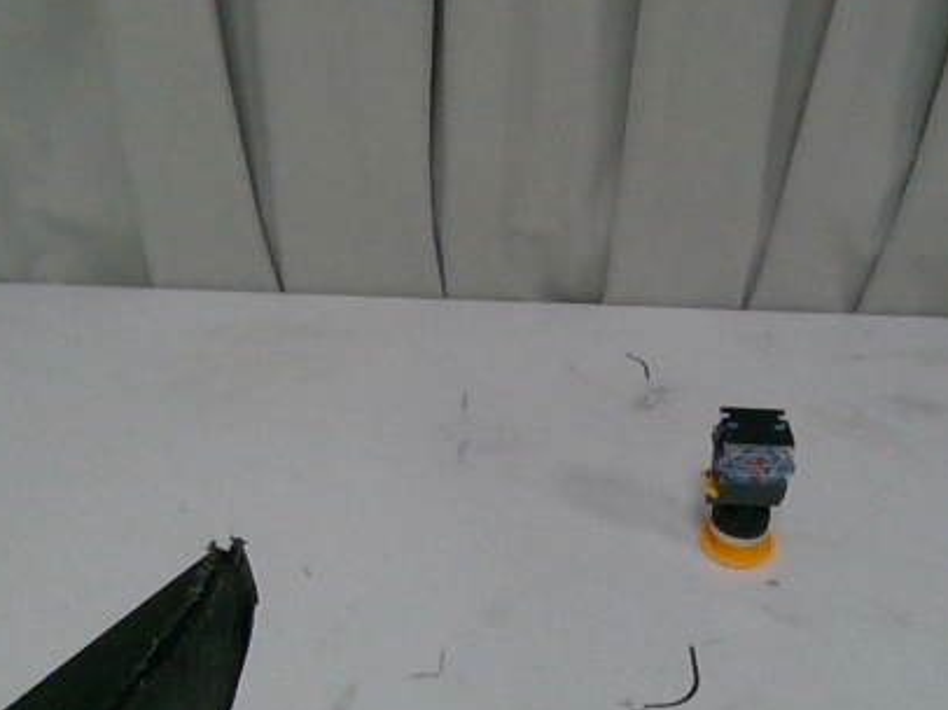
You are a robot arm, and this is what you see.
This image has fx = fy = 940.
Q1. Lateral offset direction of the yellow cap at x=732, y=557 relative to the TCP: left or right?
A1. right

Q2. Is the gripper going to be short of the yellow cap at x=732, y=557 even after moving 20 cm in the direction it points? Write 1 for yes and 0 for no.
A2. 1

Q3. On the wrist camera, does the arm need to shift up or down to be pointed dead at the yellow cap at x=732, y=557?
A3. down

